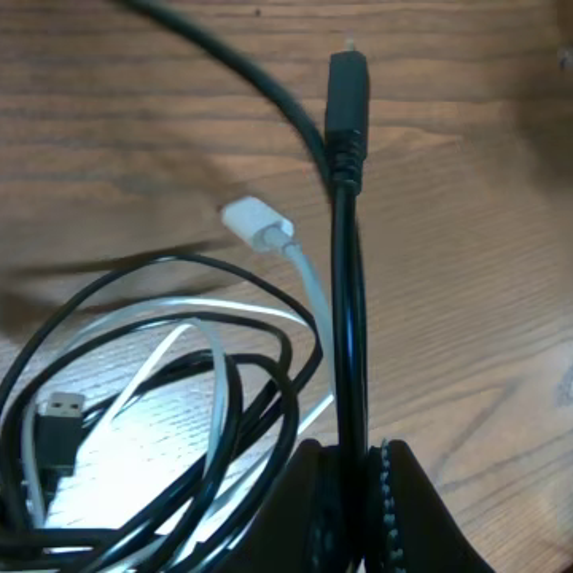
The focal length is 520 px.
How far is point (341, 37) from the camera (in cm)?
28.6
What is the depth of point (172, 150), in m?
0.250
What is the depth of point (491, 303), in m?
0.365
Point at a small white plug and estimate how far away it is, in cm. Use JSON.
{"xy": [252, 220], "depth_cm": 27.3}
